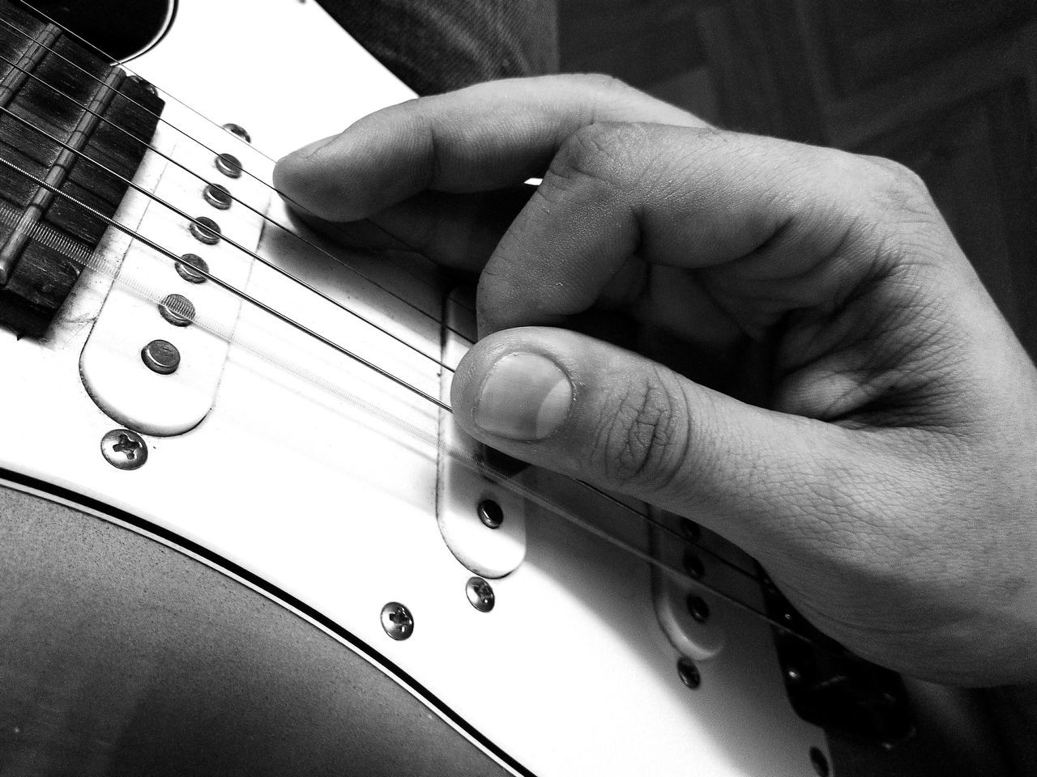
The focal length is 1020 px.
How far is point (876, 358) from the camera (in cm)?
26.8
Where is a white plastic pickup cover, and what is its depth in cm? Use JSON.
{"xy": [163, 278], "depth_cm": 22.9}
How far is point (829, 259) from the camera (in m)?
0.264
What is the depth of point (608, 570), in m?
0.275
